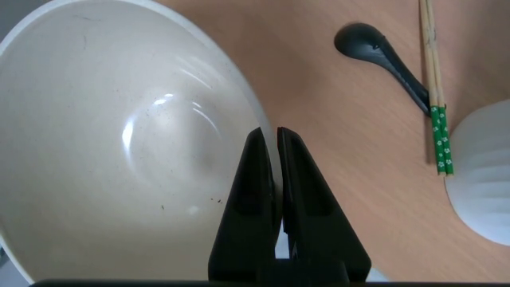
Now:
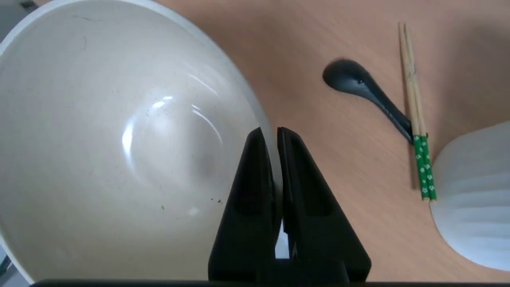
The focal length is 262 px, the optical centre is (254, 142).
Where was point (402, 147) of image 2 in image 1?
[417, 119]
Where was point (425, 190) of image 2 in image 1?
[441, 164]
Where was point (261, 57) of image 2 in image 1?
[267, 21]
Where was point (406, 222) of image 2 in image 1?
[418, 197]
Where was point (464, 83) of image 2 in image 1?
[488, 50]
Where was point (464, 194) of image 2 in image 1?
[485, 168]
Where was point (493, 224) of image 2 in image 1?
out of view
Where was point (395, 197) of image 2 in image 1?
[408, 172]
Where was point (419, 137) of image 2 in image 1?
[437, 108]
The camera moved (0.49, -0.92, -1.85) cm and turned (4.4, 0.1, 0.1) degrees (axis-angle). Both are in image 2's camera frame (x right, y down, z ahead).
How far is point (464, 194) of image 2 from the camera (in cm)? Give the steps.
Same point in image 1: (485, 168)
Lens distortion: small
With the camera's turn undone = (485, 168) rotated by (-4.4, -0.1, -0.1) degrees = (487, 188)
Disparity in x = 487 − 464 = 23 px
Pixels from centre = 487 − 254 = 233 px
Depth = (focal length × move right − pixels from centre × move ahead) / disparity = (262 × 0.49 − 233 × (-1.85)) / 23 = (128.38 − (-431.05)) / 23 = 559.43 / 23 = 24.3 cm
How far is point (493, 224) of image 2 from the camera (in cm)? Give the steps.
Same point in image 1: out of view, so can't triangulate
Depth ≈ 21.8 cm
